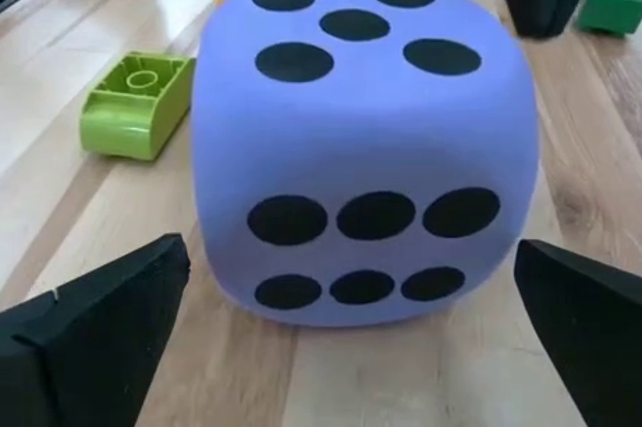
Q: If the purple die at pixel [364, 100] tows the green block at pixel [135, 107] behind it, which way is the pair heading in the image, left or right?
A: Right.
Q: To slide the green block at pixel [135, 107] away from the centre of the photo, which side of it should I push, right or left?
A: Right.
